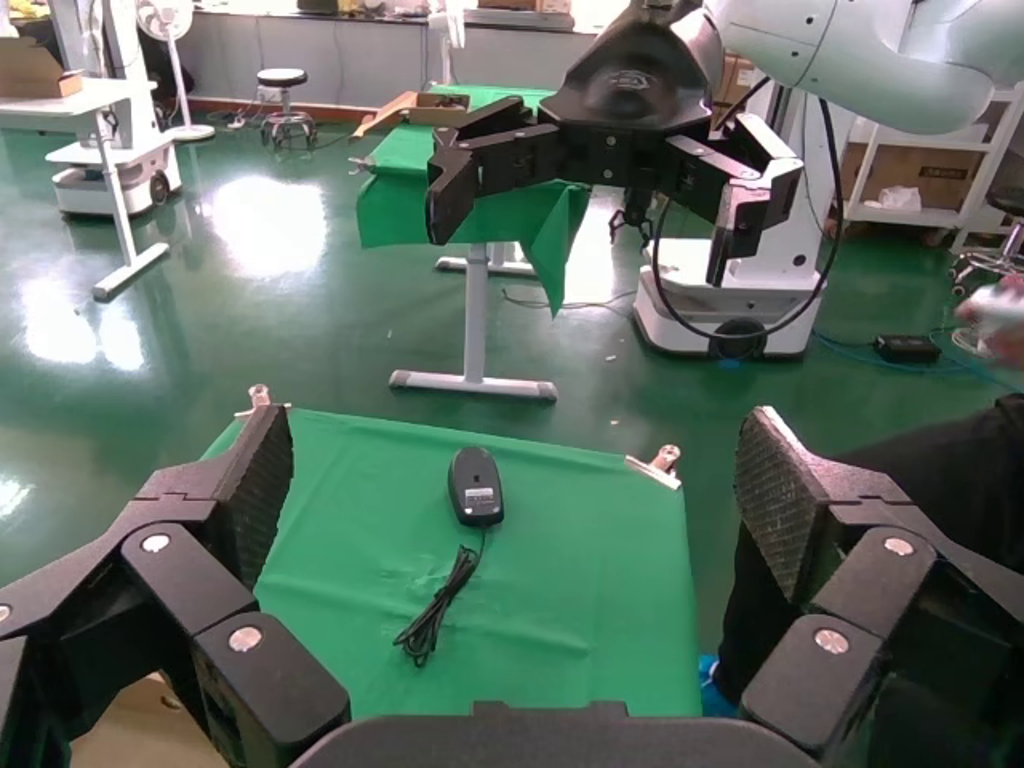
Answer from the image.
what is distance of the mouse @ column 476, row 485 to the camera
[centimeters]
The mouse @ column 476, row 485 has a depth from the camera of 94.5 cm.
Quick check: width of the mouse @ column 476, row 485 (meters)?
Width-wise, the mouse @ column 476, row 485 comes in at 0.072 m.
